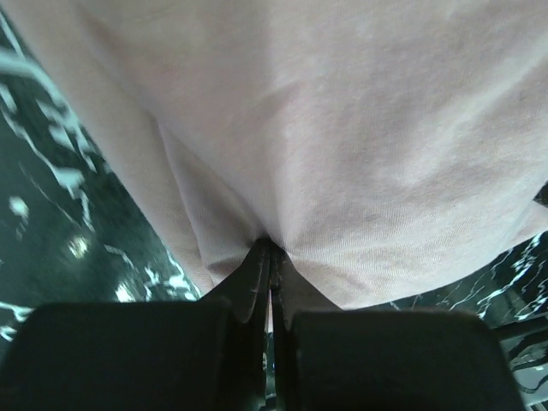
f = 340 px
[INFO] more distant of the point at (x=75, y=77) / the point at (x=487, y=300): point at (x=487, y=300)
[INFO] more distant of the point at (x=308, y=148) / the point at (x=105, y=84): point at (x=308, y=148)
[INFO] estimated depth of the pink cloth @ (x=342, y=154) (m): 0.115
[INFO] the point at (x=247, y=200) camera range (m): 0.122
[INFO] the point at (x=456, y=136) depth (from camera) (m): 0.118
